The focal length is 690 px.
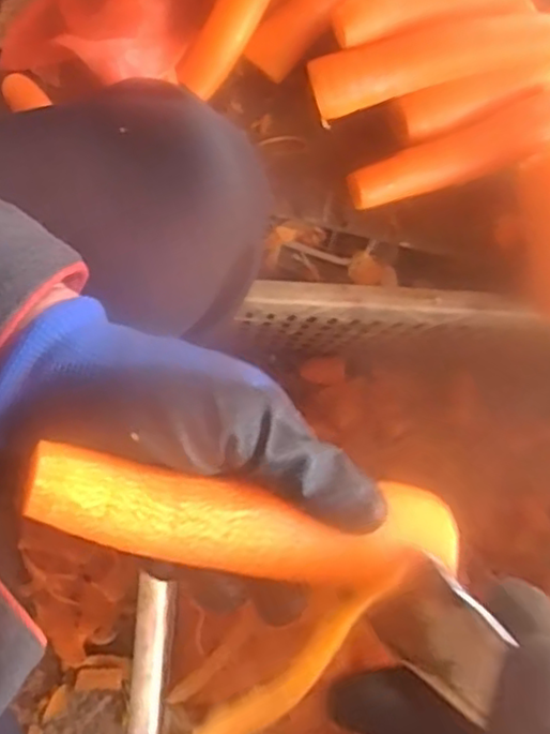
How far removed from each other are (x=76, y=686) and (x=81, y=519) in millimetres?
568

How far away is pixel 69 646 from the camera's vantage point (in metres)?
0.715

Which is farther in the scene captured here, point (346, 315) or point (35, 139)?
point (346, 315)

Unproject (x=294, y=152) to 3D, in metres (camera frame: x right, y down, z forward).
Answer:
(0.014, -0.158, 0.491)

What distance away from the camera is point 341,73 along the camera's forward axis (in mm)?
452

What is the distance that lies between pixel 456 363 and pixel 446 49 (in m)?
0.366

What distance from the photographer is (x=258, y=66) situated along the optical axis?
479 mm

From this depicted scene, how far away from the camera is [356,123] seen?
0.477 meters

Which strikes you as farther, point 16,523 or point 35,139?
point 16,523

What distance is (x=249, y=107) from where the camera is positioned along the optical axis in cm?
48.9

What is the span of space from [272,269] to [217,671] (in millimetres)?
349

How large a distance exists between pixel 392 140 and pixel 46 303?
1.022ft

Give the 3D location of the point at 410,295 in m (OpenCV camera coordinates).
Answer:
(0.093, -0.053, 0.498)

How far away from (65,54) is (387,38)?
0.232 meters

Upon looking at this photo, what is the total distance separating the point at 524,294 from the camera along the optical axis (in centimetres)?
49.3

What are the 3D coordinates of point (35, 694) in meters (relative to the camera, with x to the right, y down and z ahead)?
(-0.241, 0.319, 0.718)

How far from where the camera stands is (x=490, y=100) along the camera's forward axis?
0.475 m

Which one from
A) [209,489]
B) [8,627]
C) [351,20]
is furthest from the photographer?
[351,20]

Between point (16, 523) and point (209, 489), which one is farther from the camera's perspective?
point (16, 523)

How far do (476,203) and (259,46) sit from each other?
19.2 centimetres

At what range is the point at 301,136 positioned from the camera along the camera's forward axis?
0.487m

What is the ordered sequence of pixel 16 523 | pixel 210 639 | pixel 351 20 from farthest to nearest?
pixel 16 523 → pixel 210 639 → pixel 351 20

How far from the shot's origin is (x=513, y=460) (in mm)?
758
